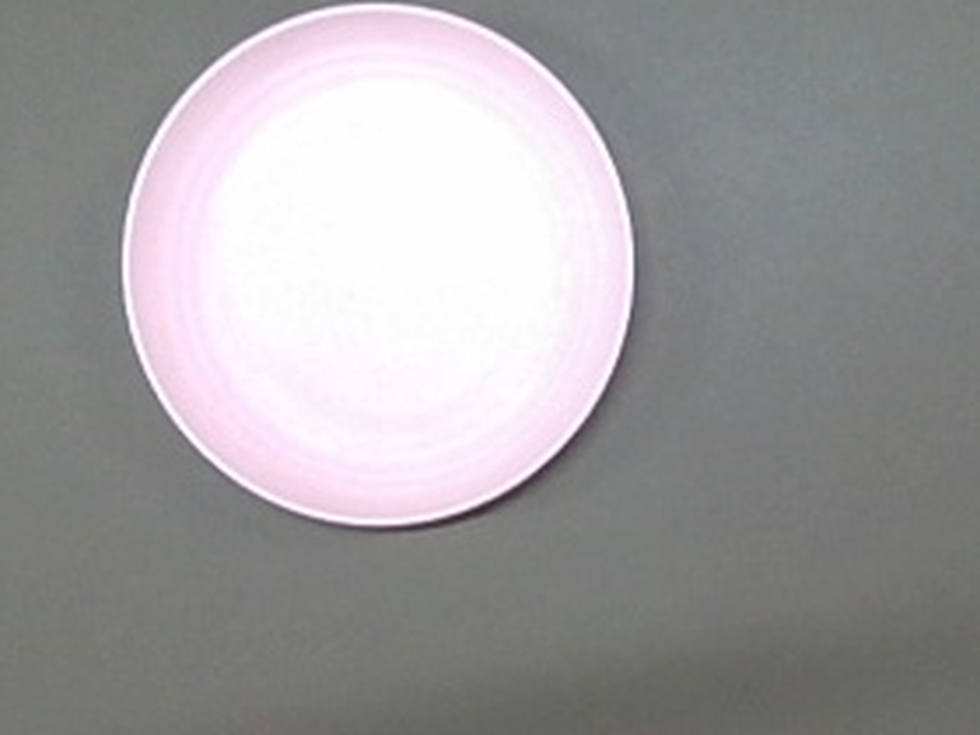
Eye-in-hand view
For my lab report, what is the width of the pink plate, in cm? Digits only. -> 19.8
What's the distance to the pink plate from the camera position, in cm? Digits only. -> 53.1
